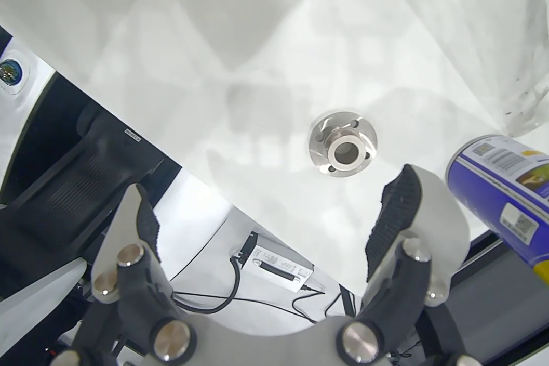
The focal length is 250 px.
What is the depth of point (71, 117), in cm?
54.6
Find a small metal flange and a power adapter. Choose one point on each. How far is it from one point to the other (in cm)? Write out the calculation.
Small metal flange: pixel (343, 152), depth ≈ 19.8 cm
Power adapter: pixel (281, 268), depth ≈ 95.6 cm
Difference in the image plane ≈ 39.5 cm
Depth difference = 95.6 - 19.8 = 75.8 cm
Straight-line distance = √(difference in the image plane² + depth difference²) = √(39.5² + 75.8²) = 85.5 cm
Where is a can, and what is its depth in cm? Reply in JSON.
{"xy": [530, 213], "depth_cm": 13.4}
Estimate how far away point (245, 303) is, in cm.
109.0
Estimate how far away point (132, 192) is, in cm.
10.8
